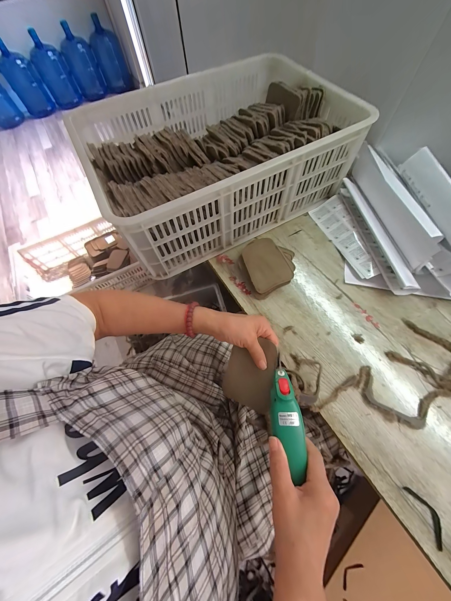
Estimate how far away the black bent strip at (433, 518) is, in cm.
32.1
